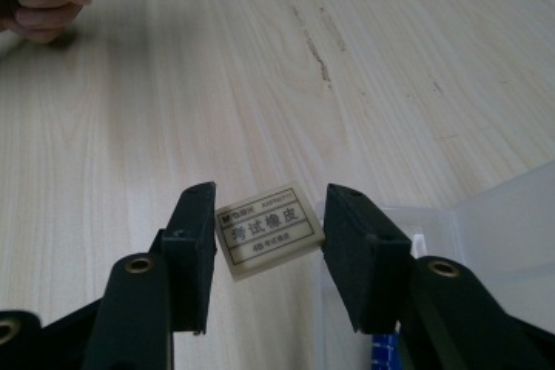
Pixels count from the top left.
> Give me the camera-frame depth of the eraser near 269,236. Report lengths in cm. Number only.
8.9
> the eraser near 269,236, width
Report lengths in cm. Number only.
1.8
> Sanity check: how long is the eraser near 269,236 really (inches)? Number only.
1.0
